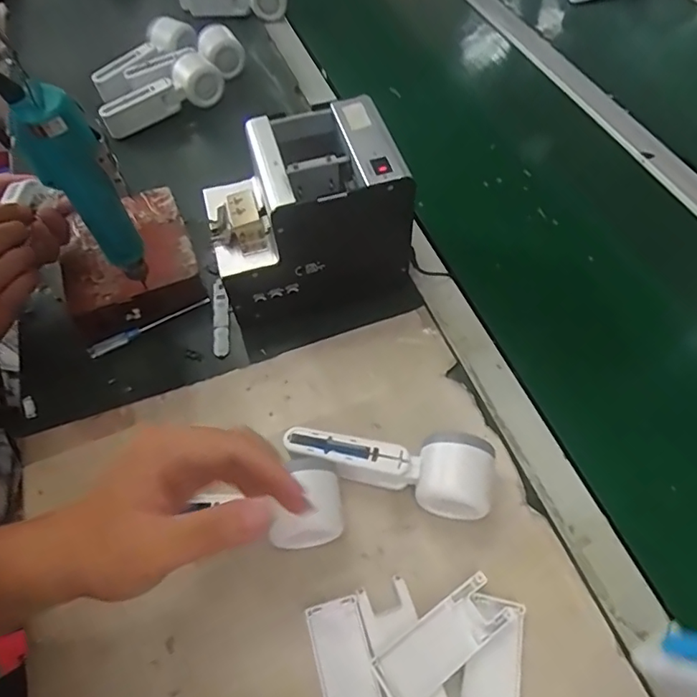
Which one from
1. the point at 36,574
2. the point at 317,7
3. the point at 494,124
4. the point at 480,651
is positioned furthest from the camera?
the point at 494,124

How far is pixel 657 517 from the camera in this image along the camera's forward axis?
2.165 feet

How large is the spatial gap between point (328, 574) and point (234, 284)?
265mm

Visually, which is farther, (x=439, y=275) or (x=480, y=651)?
(x=439, y=275)

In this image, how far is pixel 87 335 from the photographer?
528 mm

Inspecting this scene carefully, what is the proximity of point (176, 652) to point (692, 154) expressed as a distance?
41.88 inches

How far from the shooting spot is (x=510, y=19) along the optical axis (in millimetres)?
882

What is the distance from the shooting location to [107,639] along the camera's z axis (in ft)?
1.27

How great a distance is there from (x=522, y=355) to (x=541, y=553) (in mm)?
312

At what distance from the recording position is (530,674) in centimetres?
37.7

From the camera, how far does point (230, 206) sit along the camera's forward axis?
0.49 metres

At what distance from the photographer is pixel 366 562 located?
1.362 ft

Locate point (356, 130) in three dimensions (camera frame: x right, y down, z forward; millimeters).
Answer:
(7, -197, 477)

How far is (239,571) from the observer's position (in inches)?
15.87

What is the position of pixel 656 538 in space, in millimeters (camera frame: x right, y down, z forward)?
(383, 236, 659)

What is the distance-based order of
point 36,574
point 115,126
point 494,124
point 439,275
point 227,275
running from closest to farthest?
point 36,574
point 227,275
point 439,275
point 115,126
point 494,124

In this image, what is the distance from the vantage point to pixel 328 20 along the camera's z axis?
109.3 centimetres

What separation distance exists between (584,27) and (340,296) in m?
0.79

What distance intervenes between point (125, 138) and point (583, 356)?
2.189 feet

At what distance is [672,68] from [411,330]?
2.533 ft

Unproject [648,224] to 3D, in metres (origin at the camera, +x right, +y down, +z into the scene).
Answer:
(0.339, -0.141, 0.599)

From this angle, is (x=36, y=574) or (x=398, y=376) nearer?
(x=36, y=574)
